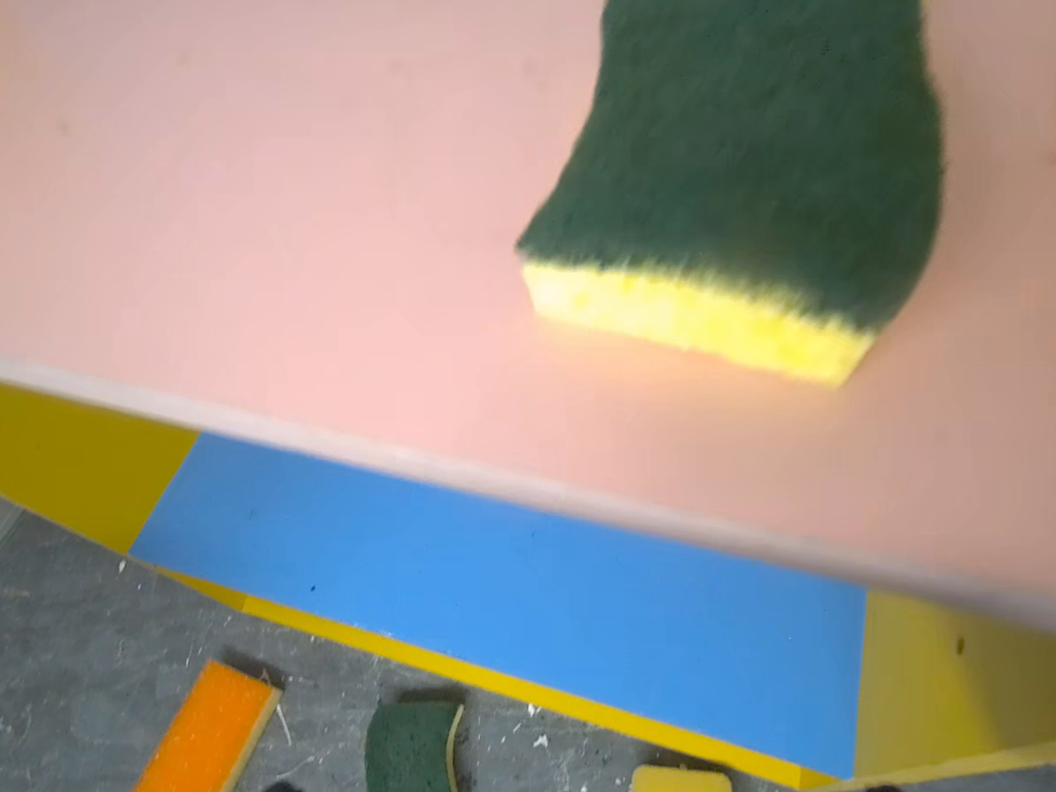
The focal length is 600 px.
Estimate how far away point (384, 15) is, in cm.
17.1
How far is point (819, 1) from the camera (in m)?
0.122
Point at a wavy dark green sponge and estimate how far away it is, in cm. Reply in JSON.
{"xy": [732, 229], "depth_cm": 10.1}
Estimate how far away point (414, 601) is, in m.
0.377
